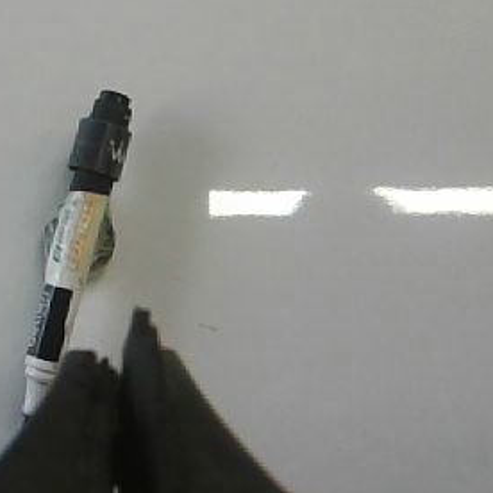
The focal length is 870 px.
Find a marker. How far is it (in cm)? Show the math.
Location: (97, 158)
Opposite edges: (24, 413), (116, 93)
Apparent size = √((116 - 24)² + (413 - 93)²) = 333 px
Real size ≈ 13.1 cm
Distance = focal length × real size / apparent size = 870 × 13.1 / 333 = 34.2 cm
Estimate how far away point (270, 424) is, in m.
0.35
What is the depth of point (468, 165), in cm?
36.3
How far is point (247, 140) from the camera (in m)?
0.37
